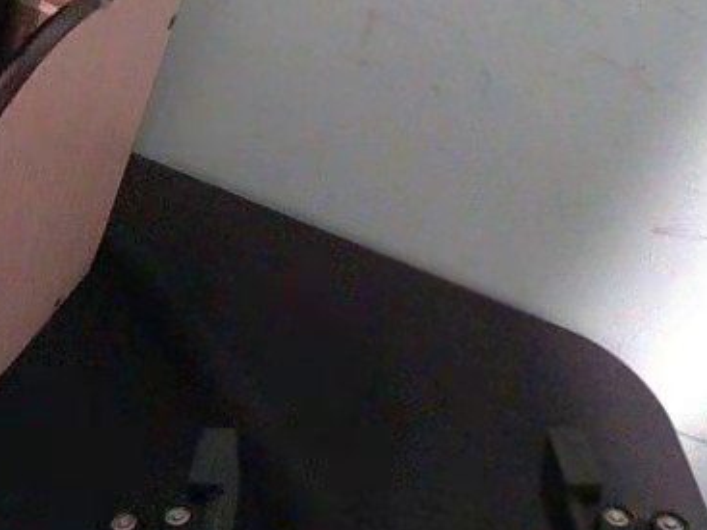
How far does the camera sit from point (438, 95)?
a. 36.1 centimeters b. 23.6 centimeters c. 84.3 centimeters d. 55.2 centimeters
a. 36.1 centimeters
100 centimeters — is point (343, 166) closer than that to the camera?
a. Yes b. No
a. Yes
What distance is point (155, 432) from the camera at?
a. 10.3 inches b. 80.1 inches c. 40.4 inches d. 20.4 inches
a. 10.3 inches
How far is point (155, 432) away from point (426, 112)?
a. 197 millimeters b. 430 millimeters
a. 197 millimeters
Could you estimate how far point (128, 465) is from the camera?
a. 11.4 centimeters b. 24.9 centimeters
b. 24.9 centimeters
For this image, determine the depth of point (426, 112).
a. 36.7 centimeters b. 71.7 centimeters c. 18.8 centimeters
a. 36.7 centimeters
